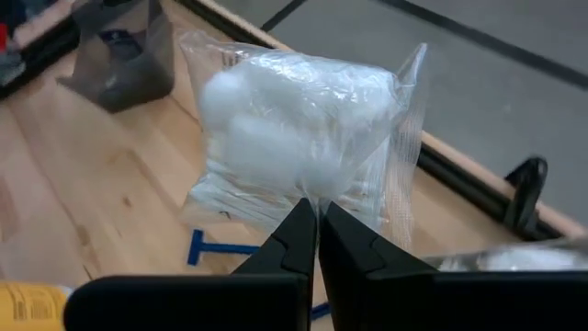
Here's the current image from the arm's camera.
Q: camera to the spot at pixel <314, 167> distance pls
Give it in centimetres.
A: 14.1
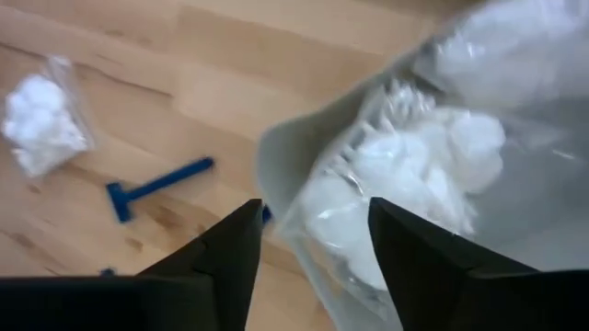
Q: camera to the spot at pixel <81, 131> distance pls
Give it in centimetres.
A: 28.8
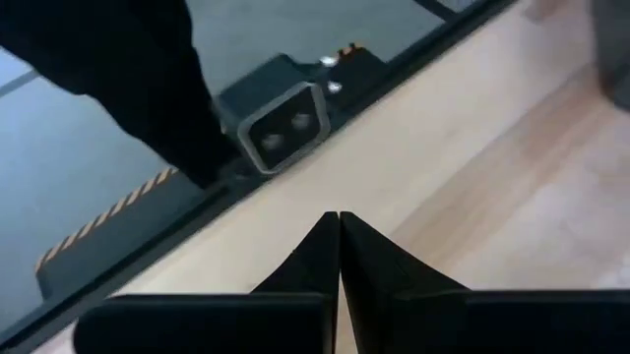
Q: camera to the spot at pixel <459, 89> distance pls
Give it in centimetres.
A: 19.5
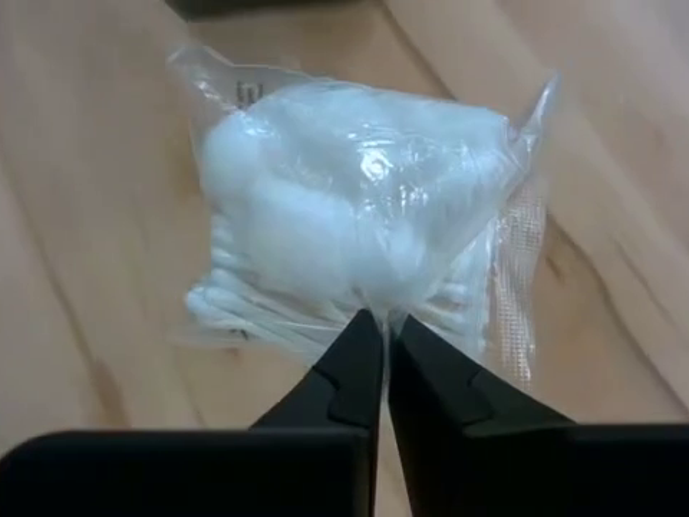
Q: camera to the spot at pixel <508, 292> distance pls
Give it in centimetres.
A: 18.7
